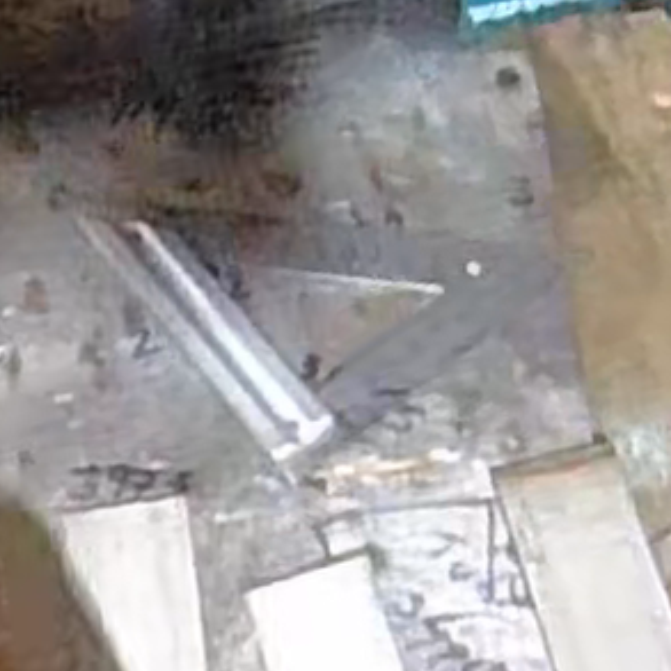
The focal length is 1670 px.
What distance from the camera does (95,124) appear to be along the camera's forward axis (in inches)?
22.51

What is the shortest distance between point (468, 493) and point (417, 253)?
0.277 feet

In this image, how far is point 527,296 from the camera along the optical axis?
550mm

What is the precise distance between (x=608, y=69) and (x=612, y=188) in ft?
0.154

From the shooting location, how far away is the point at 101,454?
0.531m

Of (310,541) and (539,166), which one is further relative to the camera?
(539,166)

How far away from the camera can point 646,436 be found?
0.536 metres

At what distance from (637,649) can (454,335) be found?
113 millimetres

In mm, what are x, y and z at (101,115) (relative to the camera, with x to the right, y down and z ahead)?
(-80, -76, 571)

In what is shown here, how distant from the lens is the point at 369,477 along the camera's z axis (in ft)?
1.729

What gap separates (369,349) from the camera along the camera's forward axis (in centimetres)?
54.2

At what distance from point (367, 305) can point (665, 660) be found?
144mm

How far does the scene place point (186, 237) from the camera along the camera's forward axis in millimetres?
555

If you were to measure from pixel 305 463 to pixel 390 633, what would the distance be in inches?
2.27

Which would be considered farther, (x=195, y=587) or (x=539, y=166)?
(x=539, y=166)

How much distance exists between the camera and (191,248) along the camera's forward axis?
55.4cm

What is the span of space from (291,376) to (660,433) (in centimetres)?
11.9

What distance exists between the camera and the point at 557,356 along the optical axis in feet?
1.773

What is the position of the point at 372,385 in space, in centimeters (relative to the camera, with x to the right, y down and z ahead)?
(1.2, 1.6, 53.5)

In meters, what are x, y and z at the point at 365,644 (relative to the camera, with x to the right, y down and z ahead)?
(0.009, 0.092, 0.510)
